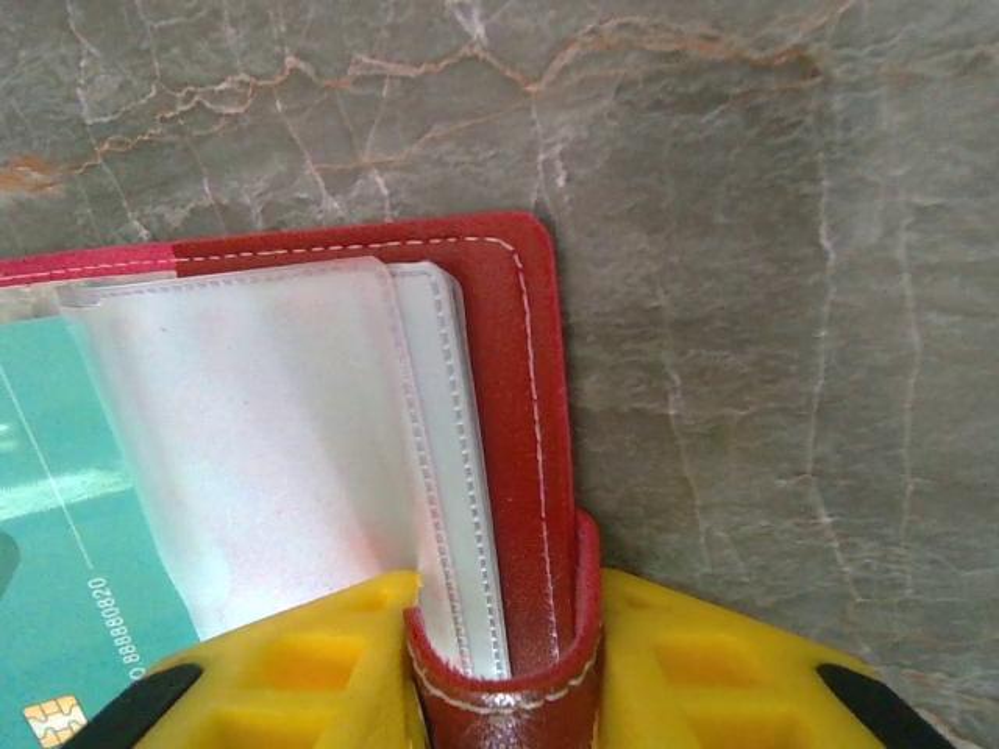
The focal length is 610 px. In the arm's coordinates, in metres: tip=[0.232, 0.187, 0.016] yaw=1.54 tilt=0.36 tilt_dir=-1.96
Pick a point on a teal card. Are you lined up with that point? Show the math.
Teal card: pixel (91, 607)
Going straight down, the gripper lands at: (508, 598)
Offset right in the image ≈ -0.074 m
Offset up in the image ≈ -0.011 m
Image right, in the arm's axes = (cos(yaw), sin(yaw)) = (cos(1.54), sin(1.54)) = (0.031, 1.000)
Image up, in the arm's axes = (-sin(yaw), cos(yaw)) = (-1.000, 0.031)
Move = offset right × image right + offset up × image up = -0.074 × (0.031, 1.000) + (-0.011) × (-1.000, 0.031) = (0.009, -0.074) m
New position = tip + move = (0.232, 0.187) + (0.009, -0.074) = (0.241, 0.113) m
Length of the move = √(0.009² + (-0.074)²) = 0.075 m
Lined up (within 0.02 m)? 0.075 ≥ 0.02, so no
